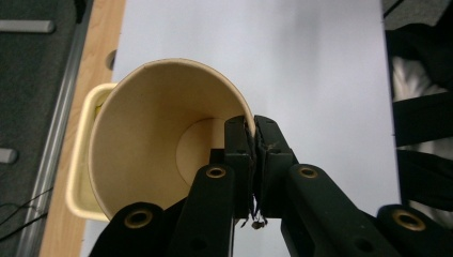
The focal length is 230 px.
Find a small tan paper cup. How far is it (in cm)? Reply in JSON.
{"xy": [169, 106], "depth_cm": 15.3}
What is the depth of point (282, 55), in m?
0.42
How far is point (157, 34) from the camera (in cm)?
47.0
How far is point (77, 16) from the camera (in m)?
1.39
